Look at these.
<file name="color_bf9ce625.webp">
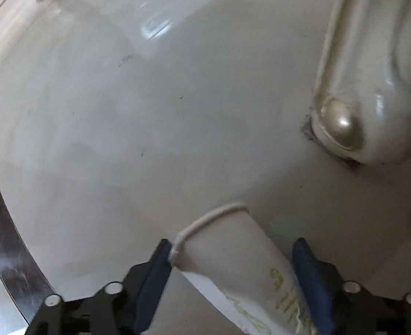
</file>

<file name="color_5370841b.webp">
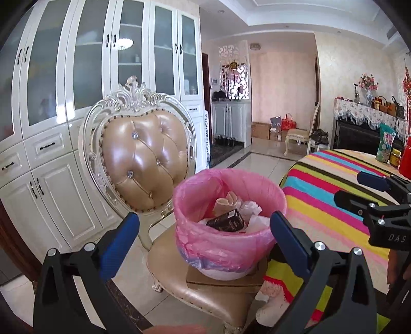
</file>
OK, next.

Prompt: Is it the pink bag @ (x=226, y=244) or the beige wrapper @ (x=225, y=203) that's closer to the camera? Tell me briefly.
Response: The pink bag, it seems.

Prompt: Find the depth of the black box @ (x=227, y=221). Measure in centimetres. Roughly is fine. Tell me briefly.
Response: Roughly 34 cm from the viewpoint.

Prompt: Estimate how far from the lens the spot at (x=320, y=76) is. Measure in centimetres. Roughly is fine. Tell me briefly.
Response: Around 178 cm.

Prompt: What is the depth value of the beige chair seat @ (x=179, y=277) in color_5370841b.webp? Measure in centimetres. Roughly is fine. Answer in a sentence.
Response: Its depth is about 42 cm.

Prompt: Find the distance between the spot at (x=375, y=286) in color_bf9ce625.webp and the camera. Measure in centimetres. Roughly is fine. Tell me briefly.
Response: Depth: 11 cm.

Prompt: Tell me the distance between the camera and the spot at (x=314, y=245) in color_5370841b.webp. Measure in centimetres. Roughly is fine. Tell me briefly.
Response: Depth: 6 cm.

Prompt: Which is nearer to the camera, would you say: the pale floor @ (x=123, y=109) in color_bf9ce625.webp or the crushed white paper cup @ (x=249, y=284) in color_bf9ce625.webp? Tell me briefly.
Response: Looks like the crushed white paper cup.

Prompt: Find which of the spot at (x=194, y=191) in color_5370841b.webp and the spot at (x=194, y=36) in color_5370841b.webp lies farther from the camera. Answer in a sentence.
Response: The spot at (x=194, y=36) in color_5370841b.webp lies farther out.

